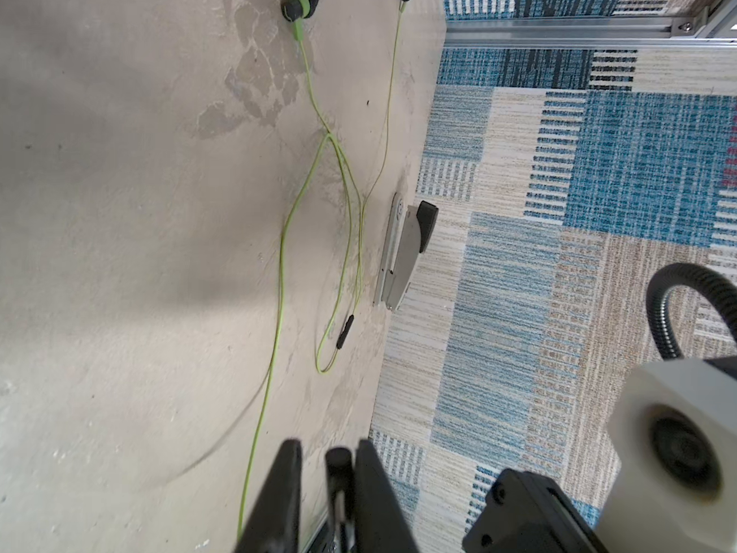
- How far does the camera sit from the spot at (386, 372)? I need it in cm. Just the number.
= 74.3
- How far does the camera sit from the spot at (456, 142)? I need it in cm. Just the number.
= 68.6
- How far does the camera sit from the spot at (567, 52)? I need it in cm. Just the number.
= 62.9
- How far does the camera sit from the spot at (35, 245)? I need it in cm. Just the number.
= 10.6
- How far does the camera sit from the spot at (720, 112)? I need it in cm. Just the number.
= 58.1
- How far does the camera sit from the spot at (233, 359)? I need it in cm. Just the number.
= 22.1
